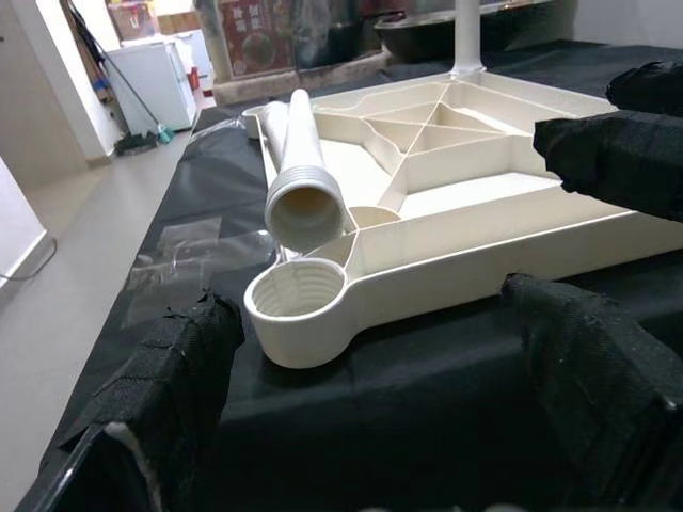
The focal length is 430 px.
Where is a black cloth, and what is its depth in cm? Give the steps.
Location: (620, 159)
Endpoints: (605, 201), (616, 112)
Size in the image = √((616 − 605)² + (201 − 112)²) = 90 px
True size ≈ 2.6 cm
Distance from the camera = focal length × true size / size in the image = 430 × 2.6 / 90 = 12.4 cm
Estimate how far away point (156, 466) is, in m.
0.065
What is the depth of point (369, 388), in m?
0.211
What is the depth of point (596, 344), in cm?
7.2
